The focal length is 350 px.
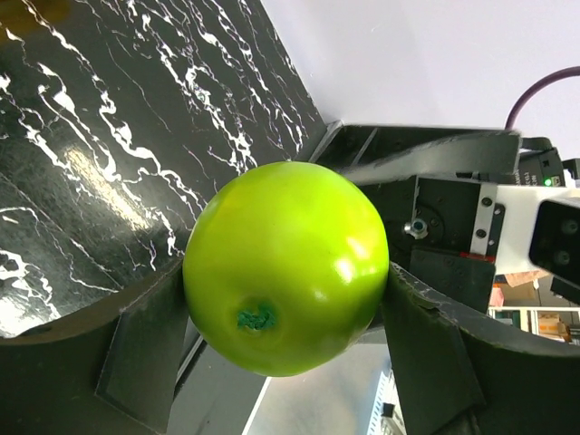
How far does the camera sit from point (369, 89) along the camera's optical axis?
714 millimetres

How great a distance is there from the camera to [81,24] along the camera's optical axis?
1.175ft

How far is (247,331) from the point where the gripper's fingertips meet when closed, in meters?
0.041

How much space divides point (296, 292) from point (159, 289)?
1.73 inches

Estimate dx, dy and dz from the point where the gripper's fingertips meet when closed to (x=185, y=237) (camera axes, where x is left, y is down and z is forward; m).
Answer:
(0.126, 0.001, 0.278)

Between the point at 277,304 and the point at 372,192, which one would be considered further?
the point at 372,192

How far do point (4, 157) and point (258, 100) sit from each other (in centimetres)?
36.9

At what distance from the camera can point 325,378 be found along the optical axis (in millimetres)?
623

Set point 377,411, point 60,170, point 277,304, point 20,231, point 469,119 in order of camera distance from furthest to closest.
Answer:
point 377,411, point 469,119, point 60,170, point 20,231, point 277,304

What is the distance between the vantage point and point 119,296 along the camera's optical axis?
0.328 feet

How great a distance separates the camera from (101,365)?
0.080 metres

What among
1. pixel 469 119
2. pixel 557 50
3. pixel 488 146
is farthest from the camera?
pixel 469 119

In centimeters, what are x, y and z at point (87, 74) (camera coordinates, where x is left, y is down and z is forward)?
(20.8, -14.9, 35.6)

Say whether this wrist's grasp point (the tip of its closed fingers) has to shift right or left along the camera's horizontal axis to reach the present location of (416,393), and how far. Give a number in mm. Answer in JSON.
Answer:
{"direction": "right", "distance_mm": 39}

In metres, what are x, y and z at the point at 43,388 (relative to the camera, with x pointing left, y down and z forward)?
(0.044, 0.030, 0.062)

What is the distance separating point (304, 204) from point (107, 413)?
77mm

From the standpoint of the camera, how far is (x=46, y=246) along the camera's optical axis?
0.308 m

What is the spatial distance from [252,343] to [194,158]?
377mm

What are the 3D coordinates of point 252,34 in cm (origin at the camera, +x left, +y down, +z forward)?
(6.5, -31.0, 58.5)

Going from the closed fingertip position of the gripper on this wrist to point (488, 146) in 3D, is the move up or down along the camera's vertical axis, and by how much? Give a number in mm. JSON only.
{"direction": "up", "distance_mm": 58}

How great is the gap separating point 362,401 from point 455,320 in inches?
28.62

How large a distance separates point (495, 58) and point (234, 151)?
474 millimetres

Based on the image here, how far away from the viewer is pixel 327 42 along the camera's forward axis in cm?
67.6

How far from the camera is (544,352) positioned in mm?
61

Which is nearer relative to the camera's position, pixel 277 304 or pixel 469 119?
pixel 277 304

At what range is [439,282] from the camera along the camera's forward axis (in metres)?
0.228

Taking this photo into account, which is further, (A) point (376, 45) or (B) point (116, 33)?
(A) point (376, 45)
